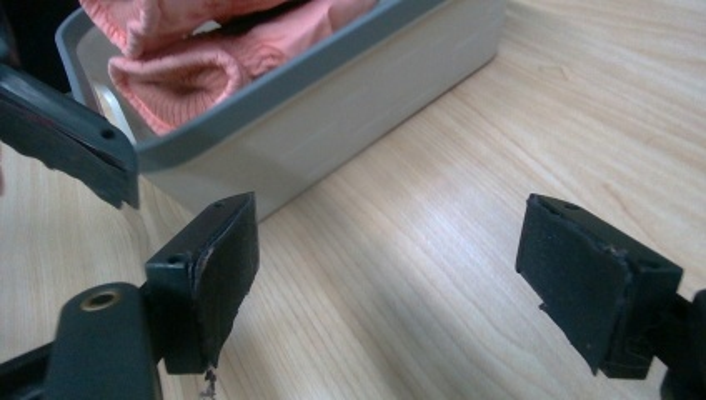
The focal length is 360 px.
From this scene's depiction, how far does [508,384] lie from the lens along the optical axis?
0.152m

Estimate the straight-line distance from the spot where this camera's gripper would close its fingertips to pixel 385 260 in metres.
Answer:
0.087

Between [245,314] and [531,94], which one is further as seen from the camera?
[531,94]

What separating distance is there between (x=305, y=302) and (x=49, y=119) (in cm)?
13.7

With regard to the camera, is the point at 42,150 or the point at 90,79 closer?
the point at 42,150

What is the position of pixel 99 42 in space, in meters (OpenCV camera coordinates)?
(-0.182, -0.113, 0.258)

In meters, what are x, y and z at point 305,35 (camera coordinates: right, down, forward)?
(-0.026, -0.089, 0.197)

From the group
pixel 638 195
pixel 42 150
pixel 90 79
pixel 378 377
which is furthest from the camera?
pixel 90 79

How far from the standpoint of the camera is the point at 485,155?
219mm

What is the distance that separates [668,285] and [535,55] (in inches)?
9.52

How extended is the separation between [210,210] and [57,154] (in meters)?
0.047

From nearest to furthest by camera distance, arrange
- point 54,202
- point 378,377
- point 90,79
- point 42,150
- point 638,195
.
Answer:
1. point 42,150
2. point 378,377
3. point 638,195
4. point 90,79
5. point 54,202

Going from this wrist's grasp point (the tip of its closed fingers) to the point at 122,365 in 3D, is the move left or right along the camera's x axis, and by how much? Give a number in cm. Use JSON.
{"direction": "left", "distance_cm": 4.0}

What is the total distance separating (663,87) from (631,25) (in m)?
0.065

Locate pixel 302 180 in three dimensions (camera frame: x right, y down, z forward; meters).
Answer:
(-0.030, -0.011, 0.220)

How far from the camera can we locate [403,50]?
19.6 centimetres

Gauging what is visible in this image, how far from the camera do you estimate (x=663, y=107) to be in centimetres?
21.3

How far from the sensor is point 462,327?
168 mm

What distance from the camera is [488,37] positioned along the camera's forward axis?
0.238 m

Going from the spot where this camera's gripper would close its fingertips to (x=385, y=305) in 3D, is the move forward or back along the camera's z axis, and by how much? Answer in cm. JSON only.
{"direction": "forward", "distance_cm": 6.9}

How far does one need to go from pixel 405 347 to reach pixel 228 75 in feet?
0.512

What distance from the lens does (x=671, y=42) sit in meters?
0.239

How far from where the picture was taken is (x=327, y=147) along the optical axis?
0.700ft

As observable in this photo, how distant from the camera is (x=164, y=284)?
0.063 m

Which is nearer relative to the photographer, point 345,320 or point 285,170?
point 345,320

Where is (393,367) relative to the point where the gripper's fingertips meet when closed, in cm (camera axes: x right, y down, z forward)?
(1.0, 7.0, 5.2)

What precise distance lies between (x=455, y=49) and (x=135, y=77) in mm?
186
